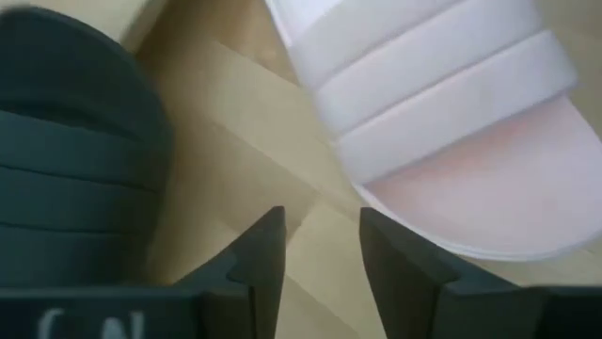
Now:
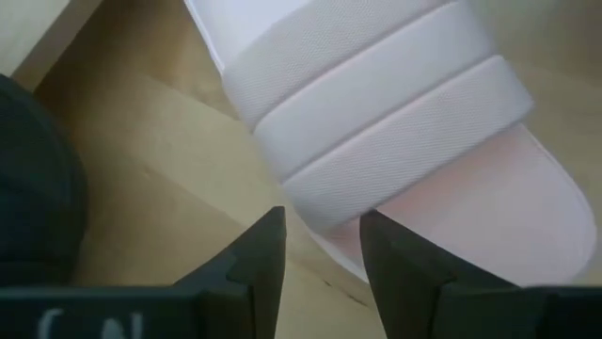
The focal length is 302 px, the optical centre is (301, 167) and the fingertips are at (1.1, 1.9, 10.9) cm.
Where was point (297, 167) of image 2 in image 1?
[350, 127]
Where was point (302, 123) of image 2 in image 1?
[353, 89]
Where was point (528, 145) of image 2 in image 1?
[568, 113]
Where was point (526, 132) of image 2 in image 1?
[567, 102]
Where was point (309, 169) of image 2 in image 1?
[359, 129]
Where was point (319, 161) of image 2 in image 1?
[365, 122]
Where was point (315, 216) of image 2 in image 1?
[360, 169]
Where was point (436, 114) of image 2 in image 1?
[481, 85]
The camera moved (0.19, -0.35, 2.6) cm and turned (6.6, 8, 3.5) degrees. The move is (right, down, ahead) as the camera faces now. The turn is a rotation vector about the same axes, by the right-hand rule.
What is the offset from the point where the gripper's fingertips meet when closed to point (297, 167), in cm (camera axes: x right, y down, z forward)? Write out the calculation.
In image 1: (350, 127)
Lens distortion: small
Without the rotation = (350, 127) rotated by (-6.6, -8, -3.5) degrees = (306, 161)
Shift in x = 306 - 297 = 9 px, too small to triangulate
Estimated depth ≈ 10.3 cm
Right of the camera = (x - centre x) * depth / focal length = (297 - 301) * 10.3 / 302 = -0.1 cm
Down from the camera = (y - centre y) * depth / focal length = (167 - 167) * 10.3 / 302 = 0.0 cm
From the fingertips = (right, down, depth) - fingertips = (-0.1, 0.0, 10.3) - (1.1, 1.9, 10.9) = (-1.2, -1.9, -0.6) cm
Would the fingertips close on that exact spot? no
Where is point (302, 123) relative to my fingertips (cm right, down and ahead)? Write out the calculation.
In image 1: (353, 89)
Lens distortion: small
Without the rotation = (353, 89) rotated by (-6.6, -8, -3.5) degrees = (306, 124)
Shift in x = 306 - 302 = 4 px, too small to triangulate
Estimated depth ≈ 10.1 cm
Right of the camera = (x - centre x) * depth / focal length = (302 - 301) * 10.1 / 302 = 0.0 cm
Down from the camera = (y - centre y) * depth / focal length = (123 - 167) * 10.1 / 302 = -1.5 cm
From the fingertips = (right, down, depth) - fingertips = (0.0, -1.5, 10.1) - (1.1, 1.9, 10.9) = (-1.1, -3.4, -0.8) cm
Would the fingertips close on that exact spot? no
